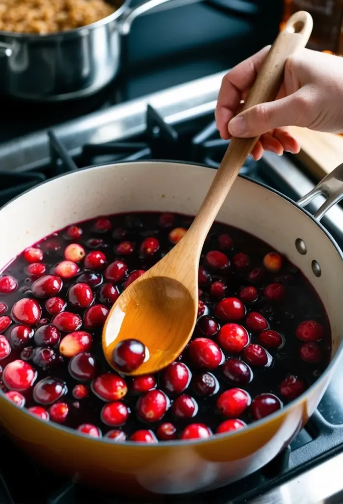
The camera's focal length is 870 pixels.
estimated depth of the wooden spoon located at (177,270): 20.9 inches
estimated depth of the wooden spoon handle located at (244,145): 21.9 inches
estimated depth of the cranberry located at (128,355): 19.6 inches
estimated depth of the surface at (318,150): 26.6 inches
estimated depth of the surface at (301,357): 20.6 inches
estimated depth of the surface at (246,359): 20.5 inches
